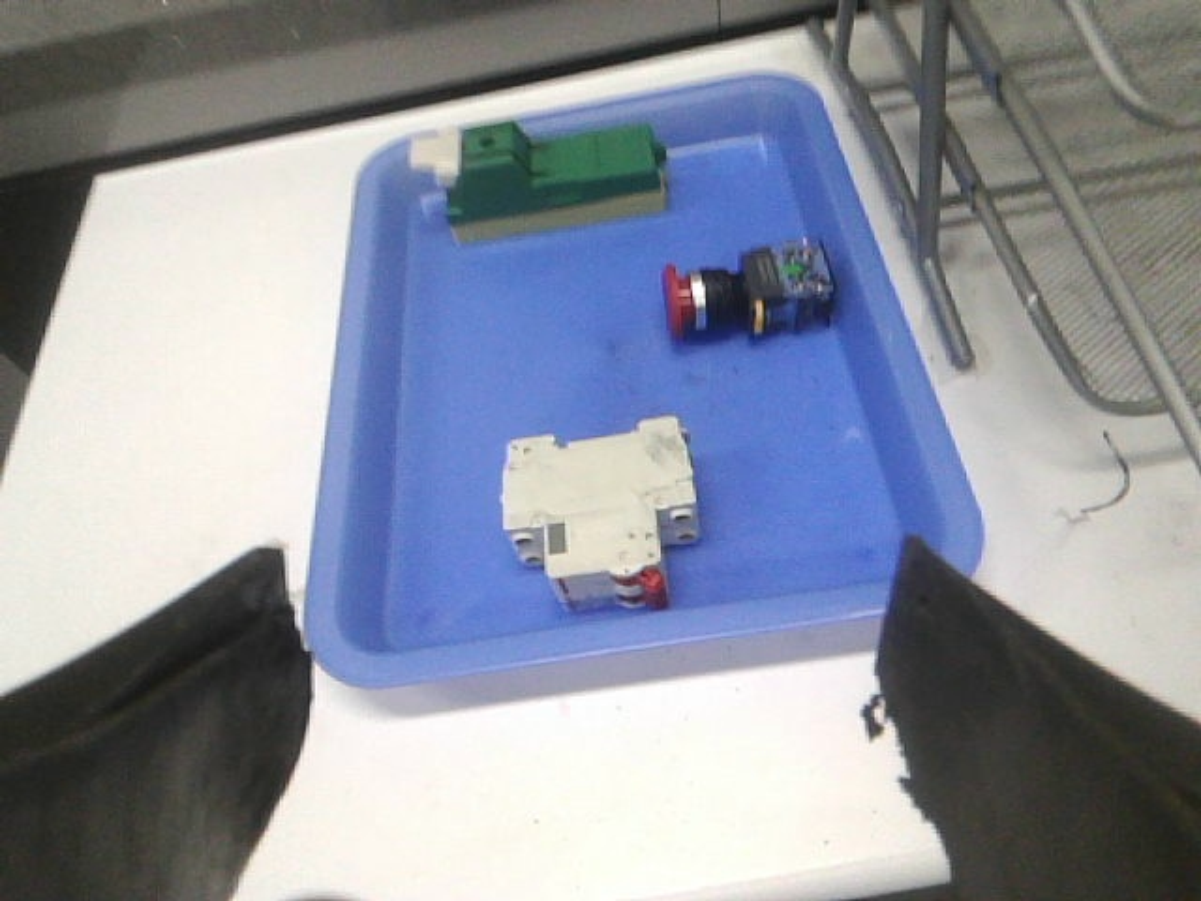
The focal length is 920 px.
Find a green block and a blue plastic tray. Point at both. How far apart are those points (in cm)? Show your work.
Green block: pixel (518, 183), depth ≈ 48.2 cm
Blue plastic tray: pixel (477, 346), depth ≈ 46.5 cm
Difference in the image plane ≈ 8.9 cm
Depth difference = 48.2 - 46.5 = 1.7 cm
Straight-line distance = sqrt(difference in the image plane^2 + depth difference^2) = sqrt(8.9^2 + 1.7^2) = 9.1 cm
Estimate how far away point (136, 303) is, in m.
0.529
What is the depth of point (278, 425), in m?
0.459
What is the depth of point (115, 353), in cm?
50.7
